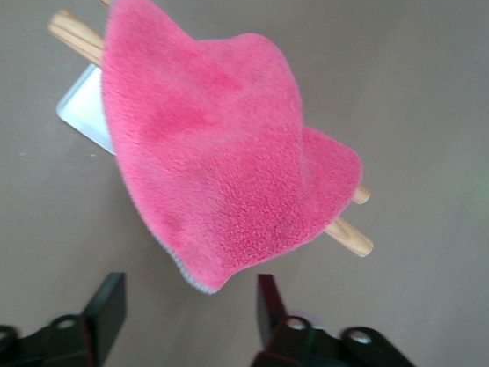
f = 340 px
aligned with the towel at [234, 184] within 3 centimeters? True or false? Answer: false
